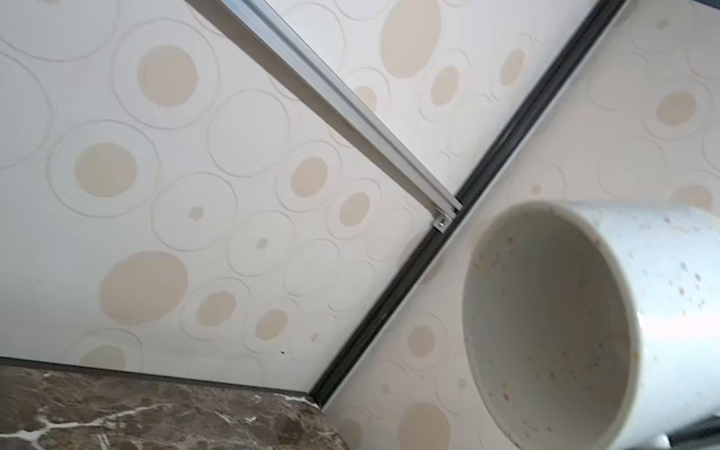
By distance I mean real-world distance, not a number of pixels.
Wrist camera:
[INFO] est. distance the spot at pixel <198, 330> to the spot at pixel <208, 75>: 34cm
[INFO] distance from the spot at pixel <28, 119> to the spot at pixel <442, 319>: 66cm
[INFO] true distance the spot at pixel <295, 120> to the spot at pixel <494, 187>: 44cm
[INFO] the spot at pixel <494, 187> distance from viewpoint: 95cm
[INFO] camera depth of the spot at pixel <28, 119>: 51cm
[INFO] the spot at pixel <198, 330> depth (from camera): 75cm
